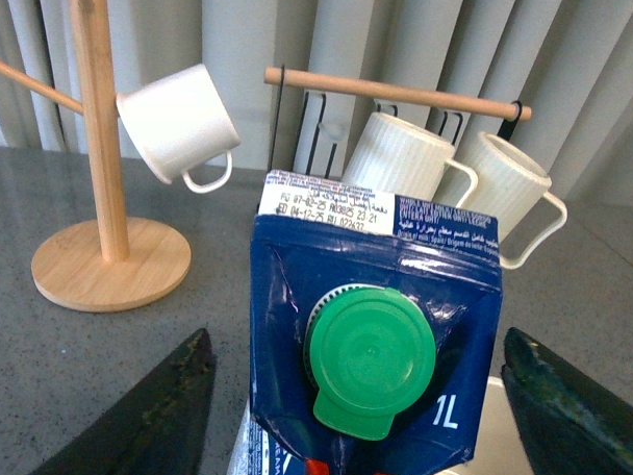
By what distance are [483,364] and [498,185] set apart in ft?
0.894

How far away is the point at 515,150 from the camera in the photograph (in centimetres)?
38.0

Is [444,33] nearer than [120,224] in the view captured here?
No

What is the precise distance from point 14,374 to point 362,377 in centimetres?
27.6

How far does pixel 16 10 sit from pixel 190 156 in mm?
314

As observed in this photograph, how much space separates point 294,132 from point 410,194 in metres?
0.290

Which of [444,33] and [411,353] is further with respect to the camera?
[444,33]

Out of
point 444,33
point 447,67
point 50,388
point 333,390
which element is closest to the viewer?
point 333,390

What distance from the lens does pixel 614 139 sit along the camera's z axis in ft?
2.266

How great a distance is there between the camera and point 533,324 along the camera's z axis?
1.352ft

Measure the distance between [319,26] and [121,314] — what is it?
39.9 cm

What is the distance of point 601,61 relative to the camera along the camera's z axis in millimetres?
569

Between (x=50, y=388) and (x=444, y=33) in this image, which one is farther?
(x=444, y=33)

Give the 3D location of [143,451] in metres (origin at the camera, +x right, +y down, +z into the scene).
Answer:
(-0.027, 0.034, 0.064)

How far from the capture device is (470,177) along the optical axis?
0.332 m

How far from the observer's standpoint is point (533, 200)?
346mm

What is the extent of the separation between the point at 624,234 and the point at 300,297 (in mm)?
753

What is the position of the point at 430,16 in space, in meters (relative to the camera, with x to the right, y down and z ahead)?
(0.138, -0.268, 0.507)

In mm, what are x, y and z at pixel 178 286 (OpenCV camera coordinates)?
(-122, 44, 365)

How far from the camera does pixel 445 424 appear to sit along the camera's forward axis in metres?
0.093

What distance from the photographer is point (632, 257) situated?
23.24 inches

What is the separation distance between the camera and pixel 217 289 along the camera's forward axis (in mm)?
372

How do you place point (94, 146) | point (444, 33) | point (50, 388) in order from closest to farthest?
point (50, 388)
point (94, 146)
point (444, 33)
